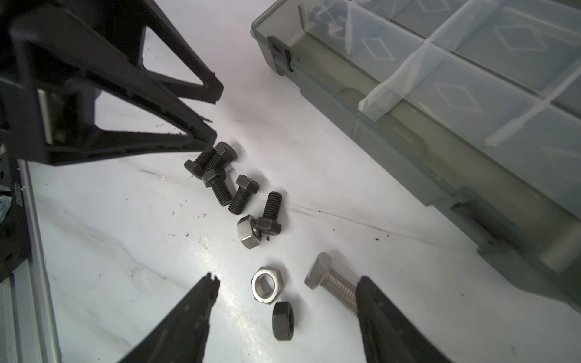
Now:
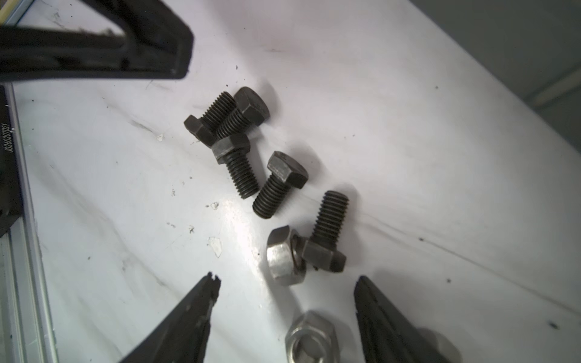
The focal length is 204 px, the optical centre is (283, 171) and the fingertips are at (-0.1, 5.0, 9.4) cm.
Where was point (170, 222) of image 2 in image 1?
[170, 233]
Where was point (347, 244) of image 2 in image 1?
[282, 220]
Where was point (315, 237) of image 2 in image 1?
[264, 216]
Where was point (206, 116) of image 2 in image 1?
[198, 159]
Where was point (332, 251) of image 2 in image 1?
[272, 219]
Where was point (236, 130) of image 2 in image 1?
[217, 166]
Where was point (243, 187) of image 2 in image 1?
[222, 198]
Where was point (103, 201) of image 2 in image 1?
[114, 229]
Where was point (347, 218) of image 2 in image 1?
[282, 207]
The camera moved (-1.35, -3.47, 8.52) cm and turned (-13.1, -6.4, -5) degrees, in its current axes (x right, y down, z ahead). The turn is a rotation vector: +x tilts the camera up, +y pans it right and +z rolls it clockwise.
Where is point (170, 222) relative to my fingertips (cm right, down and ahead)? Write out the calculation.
In image 1: (170, 233)
Lens distortion: small
With the camera's turn undone = (170, 233) rotated by (13.1, 6.4, 5) degrees = (199, 175)
Shift in y = 175 - 222 = -47 px
Pixels from centre = 175 - 171 = 4 px
Depth = (focal length × move down - pixels from centre × move ahead) / shift = (204 × (-3.47) - 4 × 8.52) / (-47) = (-707.88 - 34.08) / (-47) = -741.96 / (-47) = 15.8 cm
Right of the camera ≈ -8.8 cm
Down from the camera ≈ 3.7 cm
From the fingertips = (right, down, depth) - fingertips = (-8.8, 3.7, 15.8) - (-0.1, 5.0, 9.4) = (-8.7, -1.3, 6.4) cm
Would the fingertips close on that exact spot? no
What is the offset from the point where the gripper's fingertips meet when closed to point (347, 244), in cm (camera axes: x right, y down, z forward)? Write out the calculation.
In image 1: (282, 220)
Lens distortion: small
With the camera's turn undone = (282, 220) rotated by (13.1, 6.4, 5) degrees = (302, 173)
Shift in y = 173 - 244 = -71 px
Pixels from centre = 173 - 171 = 2 px
Depth = (focal length × move down - pixels from centre × move ahead) / shift = (204 × (-3.47) - 2 × 8.52) / (-71) = (-707.88 - 17.04) / (-71) = -724.92 / (-71) = 10.2 cm
Right of the camera = (x - centre x) × depth / focal length = (347 - 283) × 10.2 / 204 = 3.2 cm
Down from the camera = (y - centre y) × depth / focal length = (244 - 171) × 10.2 / 204 = 3.6 cm
From the fingertips = (right, down, depth) - fingertips = (3.2, 3.6, 10.2) - (-0.1, 5.0, 9.4) = (3.3, -1.4, 0.8) cm
Would the fingertips close on that exact spot? maybe
